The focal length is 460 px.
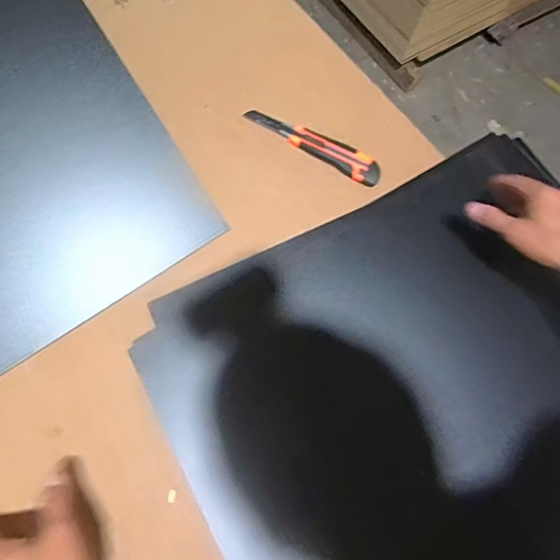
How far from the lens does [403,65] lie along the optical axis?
65.91 inches

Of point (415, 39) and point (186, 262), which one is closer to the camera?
point (186, 262)

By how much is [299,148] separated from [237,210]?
0.135 metres

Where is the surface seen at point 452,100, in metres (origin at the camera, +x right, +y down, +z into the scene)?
(0.668, -0.708, 1.754)

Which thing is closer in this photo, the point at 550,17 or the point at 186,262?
the point at 186,262

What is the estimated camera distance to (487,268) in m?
0.606

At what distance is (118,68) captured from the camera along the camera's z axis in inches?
22.92

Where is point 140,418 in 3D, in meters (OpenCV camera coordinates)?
(-0.165, 0.155, 0.560)

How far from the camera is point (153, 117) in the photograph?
0.598 m

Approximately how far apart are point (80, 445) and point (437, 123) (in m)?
1.689

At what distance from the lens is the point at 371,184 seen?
25.44 inches

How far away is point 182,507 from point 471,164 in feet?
1.792

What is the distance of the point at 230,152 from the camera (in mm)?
631

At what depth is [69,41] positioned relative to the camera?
555 millimetres

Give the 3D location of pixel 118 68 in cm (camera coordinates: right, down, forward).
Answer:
(-22.4, -29.4, 58.2)

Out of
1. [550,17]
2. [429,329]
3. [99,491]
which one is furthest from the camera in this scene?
[550,17]

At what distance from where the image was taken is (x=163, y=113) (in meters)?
0.589

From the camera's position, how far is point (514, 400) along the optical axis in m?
0.577

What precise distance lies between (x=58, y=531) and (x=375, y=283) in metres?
0.413

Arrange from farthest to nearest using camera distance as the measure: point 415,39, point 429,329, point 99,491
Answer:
1. point 415,39
2. point 429,329
3. point 99,491

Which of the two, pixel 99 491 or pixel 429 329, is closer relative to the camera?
pixel 99 491

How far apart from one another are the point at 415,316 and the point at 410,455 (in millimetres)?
152

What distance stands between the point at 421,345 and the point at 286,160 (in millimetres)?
300
